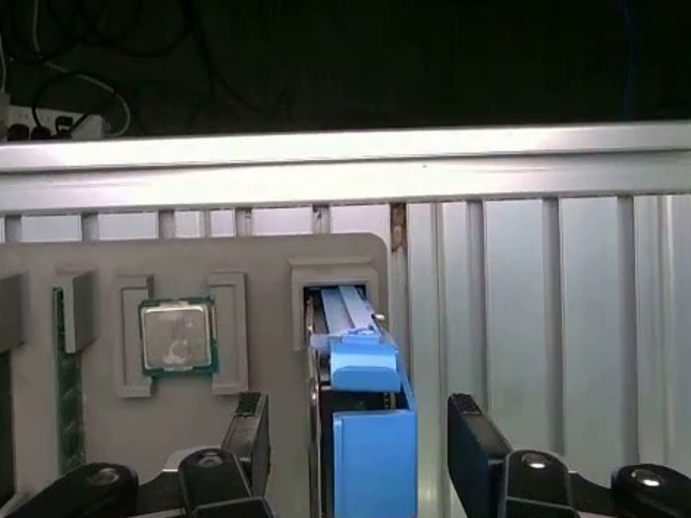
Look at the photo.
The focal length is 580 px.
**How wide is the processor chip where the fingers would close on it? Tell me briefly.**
Somewhere near 0.036 m.

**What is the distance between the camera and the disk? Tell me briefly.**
Estimated at 0.141 m.

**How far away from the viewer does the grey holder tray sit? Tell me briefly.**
Depth: 0.289 m.

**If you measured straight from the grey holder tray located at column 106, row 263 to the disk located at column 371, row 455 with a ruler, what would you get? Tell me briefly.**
Roughly 0.193 m in a straight line.

